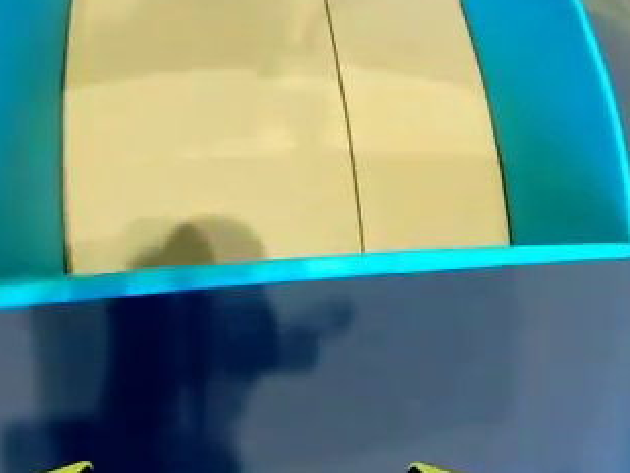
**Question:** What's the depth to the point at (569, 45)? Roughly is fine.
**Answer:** about 10 inches

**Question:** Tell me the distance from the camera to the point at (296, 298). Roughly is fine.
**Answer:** about 12 inches

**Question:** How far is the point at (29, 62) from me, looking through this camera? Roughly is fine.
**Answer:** about 8 inches

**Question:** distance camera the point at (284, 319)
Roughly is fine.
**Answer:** about 12 inches

